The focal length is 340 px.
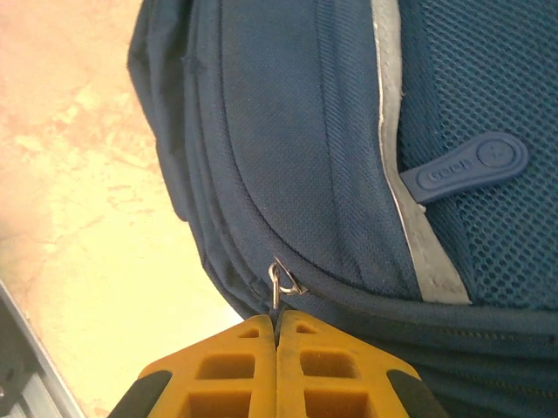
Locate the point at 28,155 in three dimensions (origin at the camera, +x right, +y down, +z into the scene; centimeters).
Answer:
(-23.4, -4.8, 32.0)

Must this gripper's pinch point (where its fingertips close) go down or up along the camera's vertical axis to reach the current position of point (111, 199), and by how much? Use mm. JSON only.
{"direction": "up", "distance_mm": 39}

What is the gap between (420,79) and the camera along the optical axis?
11.6 centimetres

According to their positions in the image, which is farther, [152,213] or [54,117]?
[54,117]

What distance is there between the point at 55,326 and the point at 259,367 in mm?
271

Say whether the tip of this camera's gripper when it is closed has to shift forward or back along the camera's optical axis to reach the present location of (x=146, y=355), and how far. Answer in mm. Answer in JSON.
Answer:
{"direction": "forward", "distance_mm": 131}

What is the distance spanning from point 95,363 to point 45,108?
23.6cm

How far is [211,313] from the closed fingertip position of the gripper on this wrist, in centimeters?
12.7

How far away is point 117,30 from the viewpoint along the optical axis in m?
0.29

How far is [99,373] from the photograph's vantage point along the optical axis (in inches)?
9.42

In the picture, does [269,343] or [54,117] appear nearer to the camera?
[269,343]

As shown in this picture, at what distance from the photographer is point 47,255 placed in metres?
0.28

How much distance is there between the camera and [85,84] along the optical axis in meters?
0.30

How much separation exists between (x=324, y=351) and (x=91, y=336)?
0.781 ft

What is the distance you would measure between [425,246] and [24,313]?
32.2 cm

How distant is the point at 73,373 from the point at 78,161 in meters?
0.17

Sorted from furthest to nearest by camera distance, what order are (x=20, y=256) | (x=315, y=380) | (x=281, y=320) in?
(x=20, y=256) > (x=281, y=320) > (x=315, y=380)

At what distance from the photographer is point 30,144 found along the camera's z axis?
12.63 inches

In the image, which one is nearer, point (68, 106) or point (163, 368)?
point (163, 368)

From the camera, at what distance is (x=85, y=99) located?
297 mm

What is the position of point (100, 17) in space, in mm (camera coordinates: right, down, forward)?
(-159, -171, 307)

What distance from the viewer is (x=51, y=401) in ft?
0.83

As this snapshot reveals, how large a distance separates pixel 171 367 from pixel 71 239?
0.841 ft

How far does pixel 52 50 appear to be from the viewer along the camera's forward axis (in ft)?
1.09

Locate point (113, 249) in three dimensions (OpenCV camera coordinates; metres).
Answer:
(-0.121, 0.032, 0.253)

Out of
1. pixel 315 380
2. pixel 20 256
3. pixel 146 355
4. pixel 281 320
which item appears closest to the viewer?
pixel 315 380

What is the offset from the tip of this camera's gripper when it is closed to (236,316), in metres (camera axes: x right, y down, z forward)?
(-0.024, 0.031, 0.108)
